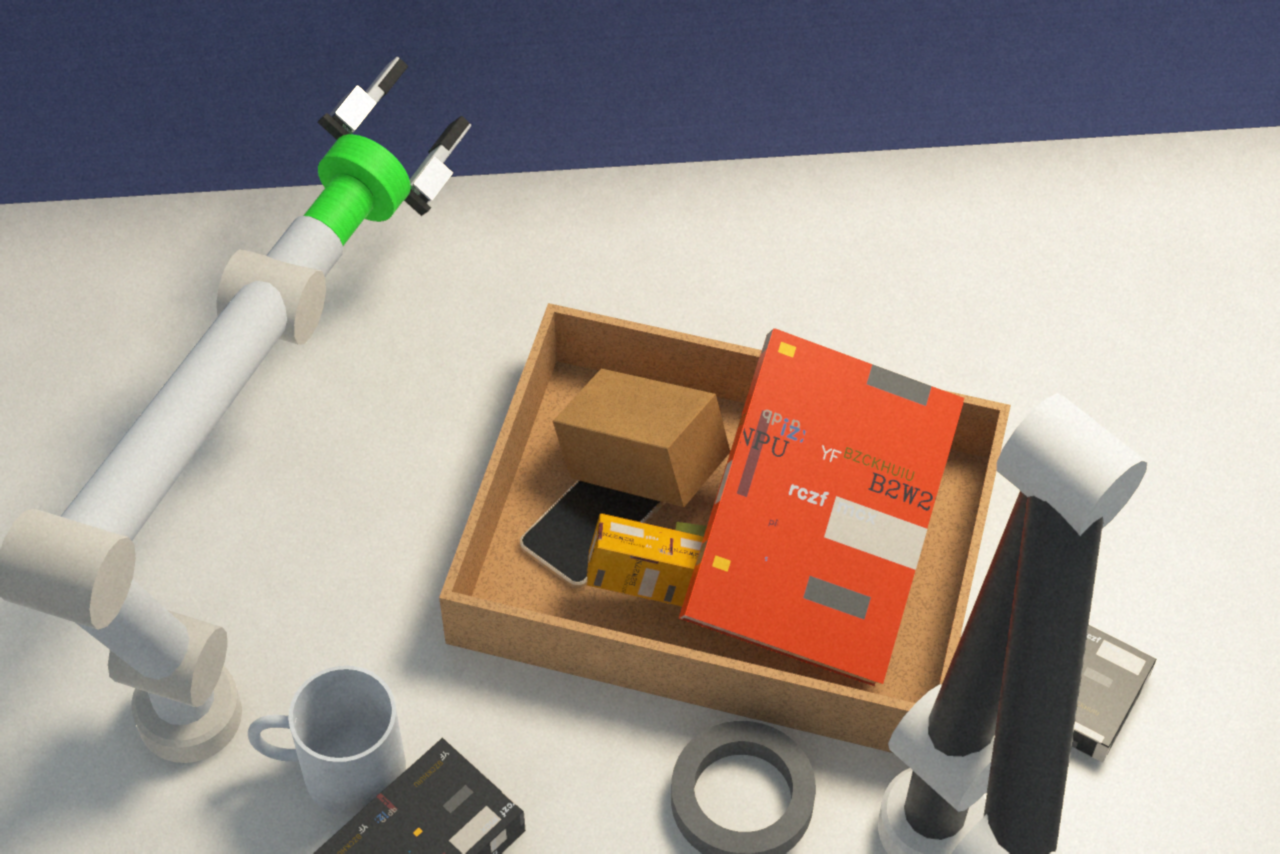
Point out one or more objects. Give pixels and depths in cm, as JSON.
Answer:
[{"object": "book", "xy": [823, 508], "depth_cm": 178.7}]

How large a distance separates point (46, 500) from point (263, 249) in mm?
313

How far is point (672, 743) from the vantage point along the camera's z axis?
1.79 metres

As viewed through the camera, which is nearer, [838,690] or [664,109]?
[838,690]

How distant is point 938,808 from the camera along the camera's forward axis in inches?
65.43

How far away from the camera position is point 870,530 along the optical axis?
1.79 metres

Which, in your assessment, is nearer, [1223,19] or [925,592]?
[925,592]

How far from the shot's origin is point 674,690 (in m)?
1.80

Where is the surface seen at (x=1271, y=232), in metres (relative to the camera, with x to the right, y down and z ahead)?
(0.579, -0.178, 2.081)

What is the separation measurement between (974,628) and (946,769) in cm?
14.3

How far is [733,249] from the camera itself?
6.783 ft

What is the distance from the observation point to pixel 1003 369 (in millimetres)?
1993

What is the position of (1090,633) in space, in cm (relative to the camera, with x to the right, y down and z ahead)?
(36.0, 16.5, 181.3)

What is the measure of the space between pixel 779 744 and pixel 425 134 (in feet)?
2.19

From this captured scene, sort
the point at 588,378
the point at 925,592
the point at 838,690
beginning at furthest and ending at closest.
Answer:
the point at 588,378 → the point at 925,592 → the point at 838,690

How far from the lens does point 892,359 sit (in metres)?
2.00

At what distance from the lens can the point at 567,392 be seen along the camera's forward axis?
6.475ft

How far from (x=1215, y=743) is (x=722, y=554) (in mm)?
419
